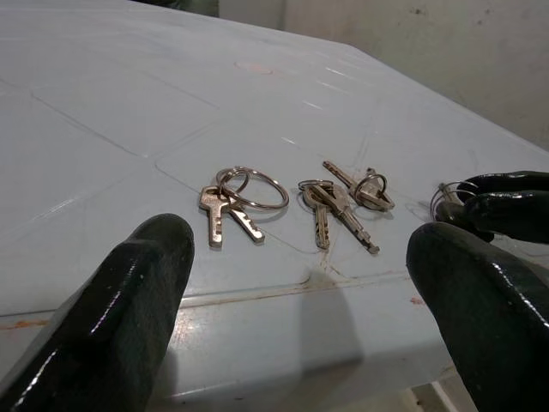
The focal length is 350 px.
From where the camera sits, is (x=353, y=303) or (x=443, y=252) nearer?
(x=443, y=252)

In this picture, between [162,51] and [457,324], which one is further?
[162,51]

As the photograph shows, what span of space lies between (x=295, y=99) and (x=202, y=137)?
16.5 cm

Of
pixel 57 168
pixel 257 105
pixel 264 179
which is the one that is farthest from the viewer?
pixel 257 105

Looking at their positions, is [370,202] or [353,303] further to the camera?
[370,202]

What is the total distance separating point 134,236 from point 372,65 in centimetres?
77.9

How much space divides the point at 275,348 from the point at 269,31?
30.51 inches

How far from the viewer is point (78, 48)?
1.163 feet

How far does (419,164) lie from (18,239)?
28.2cm

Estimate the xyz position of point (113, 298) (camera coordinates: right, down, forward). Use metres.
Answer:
(-0.029, 0.016, 0.061)

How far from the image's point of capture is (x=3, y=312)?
0.110 metres

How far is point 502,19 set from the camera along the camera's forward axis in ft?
2.703

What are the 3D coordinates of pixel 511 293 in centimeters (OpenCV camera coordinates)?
(4.3, 1.6, 6.5)

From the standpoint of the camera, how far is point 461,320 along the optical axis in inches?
3.07

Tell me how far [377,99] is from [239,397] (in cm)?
44.1

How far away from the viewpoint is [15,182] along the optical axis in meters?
0.161

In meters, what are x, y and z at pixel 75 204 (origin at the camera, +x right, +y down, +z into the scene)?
(-0.093, -0.001, 0.159)

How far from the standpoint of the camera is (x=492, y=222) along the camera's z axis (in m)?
0.200

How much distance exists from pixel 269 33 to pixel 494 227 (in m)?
0.679

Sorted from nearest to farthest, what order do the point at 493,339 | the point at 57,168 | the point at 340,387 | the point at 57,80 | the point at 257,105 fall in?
the point at 493,339 < the point at 340,387 < the point at 57,168 < the point at 57,80 < the point at 257,105

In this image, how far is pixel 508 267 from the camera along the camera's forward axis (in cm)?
7.0

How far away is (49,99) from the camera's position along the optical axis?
242mm

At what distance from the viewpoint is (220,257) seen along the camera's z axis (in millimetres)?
154
